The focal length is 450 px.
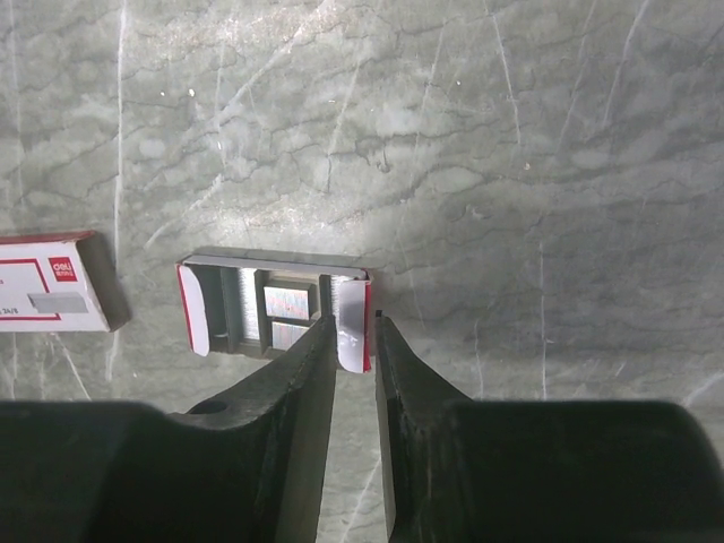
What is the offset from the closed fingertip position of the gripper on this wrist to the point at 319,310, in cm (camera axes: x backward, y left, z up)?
(-0.8, 1.3, 0.4)

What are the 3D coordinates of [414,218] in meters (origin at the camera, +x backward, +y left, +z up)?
(-0.146, -0.014, 0.016)

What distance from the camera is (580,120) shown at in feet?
0.41

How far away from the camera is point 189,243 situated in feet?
0.55

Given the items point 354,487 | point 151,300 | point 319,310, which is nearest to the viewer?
point 319,310

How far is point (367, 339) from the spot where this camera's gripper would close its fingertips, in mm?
10

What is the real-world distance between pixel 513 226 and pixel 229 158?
0.10 metres

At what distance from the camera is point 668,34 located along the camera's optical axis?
4.47 inches

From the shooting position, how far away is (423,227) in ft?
0.48

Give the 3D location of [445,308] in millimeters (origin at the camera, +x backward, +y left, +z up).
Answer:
(-157, -26, -14)

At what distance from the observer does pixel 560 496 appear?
0.097 feet

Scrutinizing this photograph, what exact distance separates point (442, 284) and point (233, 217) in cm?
7.7

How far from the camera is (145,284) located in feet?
0.58

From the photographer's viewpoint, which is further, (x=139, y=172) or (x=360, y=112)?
(x=139, y=172)

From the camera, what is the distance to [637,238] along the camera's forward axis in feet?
0.44

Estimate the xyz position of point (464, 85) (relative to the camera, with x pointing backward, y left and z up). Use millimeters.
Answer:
(-127, -27, 53)

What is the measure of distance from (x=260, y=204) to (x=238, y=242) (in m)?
0.02

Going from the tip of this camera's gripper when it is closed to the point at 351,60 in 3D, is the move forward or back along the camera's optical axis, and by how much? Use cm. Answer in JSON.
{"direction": "back", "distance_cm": 1.9}

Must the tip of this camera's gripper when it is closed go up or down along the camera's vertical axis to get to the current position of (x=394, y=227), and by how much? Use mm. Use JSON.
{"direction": "up", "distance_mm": 32}

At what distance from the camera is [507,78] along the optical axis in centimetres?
12.5

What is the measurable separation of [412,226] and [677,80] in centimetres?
8.3

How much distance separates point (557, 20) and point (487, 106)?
0.03m

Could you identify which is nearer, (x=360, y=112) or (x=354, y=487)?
(x=360, y=112)

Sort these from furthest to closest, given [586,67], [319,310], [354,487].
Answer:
[354,487]
[319,310]
[586,67]

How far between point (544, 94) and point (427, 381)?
0.09 m

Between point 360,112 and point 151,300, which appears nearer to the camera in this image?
point 360,112

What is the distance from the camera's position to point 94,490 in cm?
3.0
